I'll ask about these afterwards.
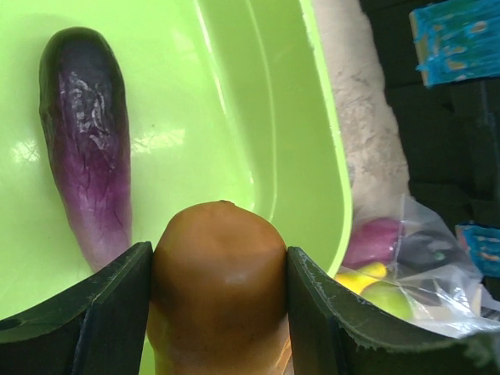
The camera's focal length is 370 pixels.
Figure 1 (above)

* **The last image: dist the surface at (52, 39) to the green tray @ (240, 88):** 13 centimeters
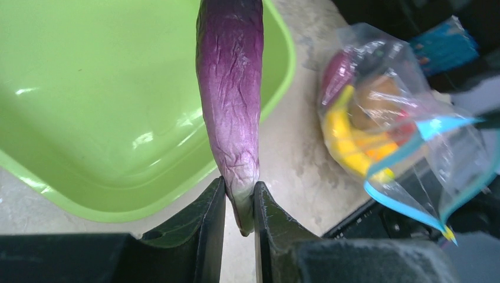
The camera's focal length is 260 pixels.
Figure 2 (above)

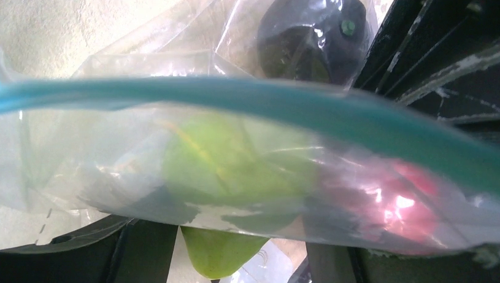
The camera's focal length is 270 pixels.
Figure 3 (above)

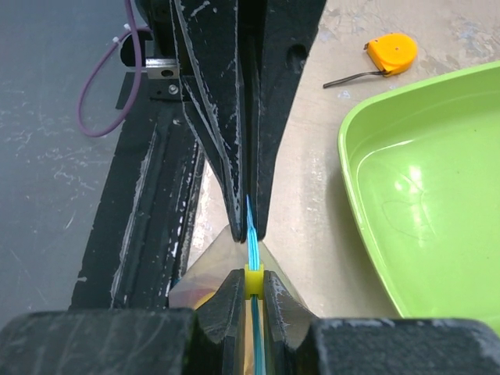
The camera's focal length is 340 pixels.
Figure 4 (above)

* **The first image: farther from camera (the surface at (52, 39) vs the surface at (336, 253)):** the surface at (336, 253)
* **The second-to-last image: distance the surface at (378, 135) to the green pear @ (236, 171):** 6 centimeters
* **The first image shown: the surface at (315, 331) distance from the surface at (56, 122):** 16 centimeters
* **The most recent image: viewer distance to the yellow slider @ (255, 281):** 13 centimeters
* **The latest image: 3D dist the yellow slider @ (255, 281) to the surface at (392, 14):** 53 centimeters
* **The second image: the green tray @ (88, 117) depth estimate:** 26 centimeters
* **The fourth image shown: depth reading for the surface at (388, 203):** 40 centimeters
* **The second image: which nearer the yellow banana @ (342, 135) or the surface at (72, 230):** the surface at (72, 230)
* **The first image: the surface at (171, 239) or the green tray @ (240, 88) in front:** the surface at (171, 239)
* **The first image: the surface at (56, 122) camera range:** 18 centimeters
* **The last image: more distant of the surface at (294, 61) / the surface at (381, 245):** the surface at (381, 245)
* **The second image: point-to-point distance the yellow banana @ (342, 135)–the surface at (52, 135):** 32 centimeters
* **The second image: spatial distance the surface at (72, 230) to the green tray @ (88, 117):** 11 centimeters
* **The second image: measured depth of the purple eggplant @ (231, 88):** 14 centimeters
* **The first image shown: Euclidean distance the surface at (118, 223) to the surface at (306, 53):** 15 centimeters
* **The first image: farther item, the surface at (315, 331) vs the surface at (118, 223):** the surface at (118, 223)
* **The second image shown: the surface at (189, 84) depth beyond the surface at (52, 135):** 7 centimeters
